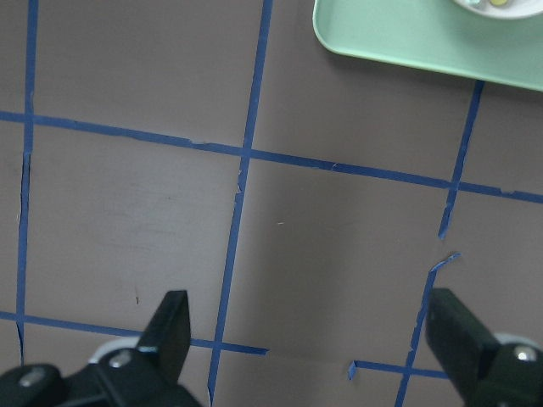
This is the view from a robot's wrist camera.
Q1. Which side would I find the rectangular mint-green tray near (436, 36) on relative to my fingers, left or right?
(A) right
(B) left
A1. (A)

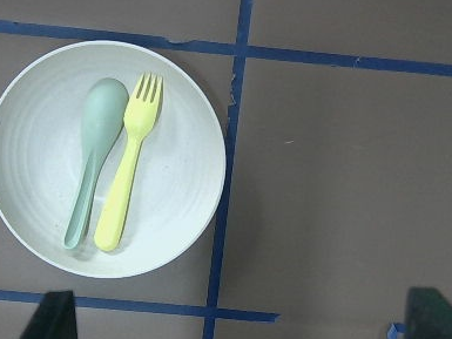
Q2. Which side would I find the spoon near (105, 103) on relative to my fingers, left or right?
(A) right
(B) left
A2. (B)

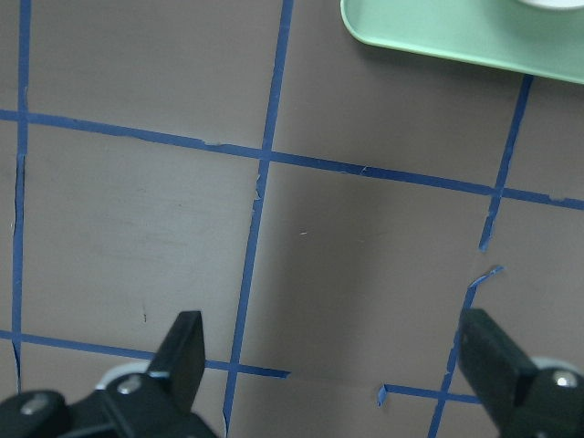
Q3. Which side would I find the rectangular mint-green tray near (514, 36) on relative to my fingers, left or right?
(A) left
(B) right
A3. (B)

